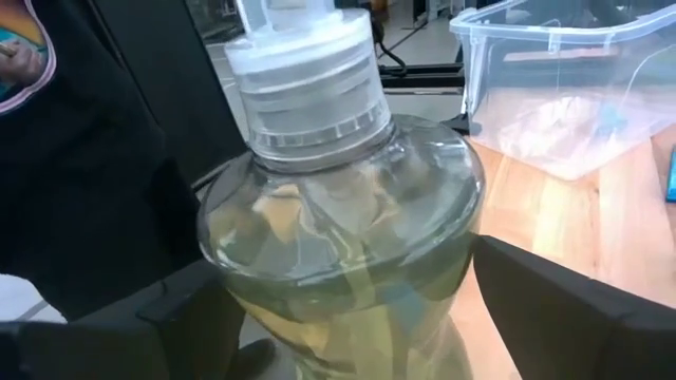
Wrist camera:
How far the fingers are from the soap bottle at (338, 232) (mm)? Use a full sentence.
The soap bottle at (338, 232) sits 30 mm from the gripper's fingertips.
